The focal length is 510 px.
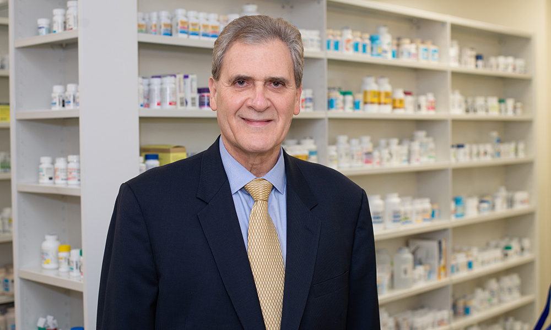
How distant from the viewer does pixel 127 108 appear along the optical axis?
228 centimetres

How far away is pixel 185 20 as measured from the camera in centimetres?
255

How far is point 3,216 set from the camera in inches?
107

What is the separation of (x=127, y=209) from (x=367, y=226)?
0.69m

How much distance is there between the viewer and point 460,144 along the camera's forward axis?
403 cm

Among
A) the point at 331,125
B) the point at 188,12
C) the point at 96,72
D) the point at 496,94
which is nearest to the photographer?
the point at 96,72

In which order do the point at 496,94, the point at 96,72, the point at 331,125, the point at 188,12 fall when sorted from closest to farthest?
the point at 96,72 < the point at 188,12 < the point at 331,125 < the point at 496,94

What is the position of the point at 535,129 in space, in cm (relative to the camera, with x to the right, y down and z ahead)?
(231, -32, 456)

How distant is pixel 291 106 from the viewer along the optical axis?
4.42 ft

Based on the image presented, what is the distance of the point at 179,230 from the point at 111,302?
241 mm

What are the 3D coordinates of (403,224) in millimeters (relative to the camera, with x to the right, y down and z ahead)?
(890, 411, 3559)

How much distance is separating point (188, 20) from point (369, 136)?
1.55 m

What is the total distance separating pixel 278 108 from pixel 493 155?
139 inches

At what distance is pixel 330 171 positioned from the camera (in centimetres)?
154

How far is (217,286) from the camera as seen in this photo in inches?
48.5

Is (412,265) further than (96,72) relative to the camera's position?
Yes

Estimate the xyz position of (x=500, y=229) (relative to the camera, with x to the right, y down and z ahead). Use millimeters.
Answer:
(2103, 601, 4797)

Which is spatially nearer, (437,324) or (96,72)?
(96,72)

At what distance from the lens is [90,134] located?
7.11ft

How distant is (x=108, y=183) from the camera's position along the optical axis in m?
2.23

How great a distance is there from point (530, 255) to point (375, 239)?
2.07m

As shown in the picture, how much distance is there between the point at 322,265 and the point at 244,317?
0.84ft

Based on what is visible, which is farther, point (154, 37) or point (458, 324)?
point (458, 324)
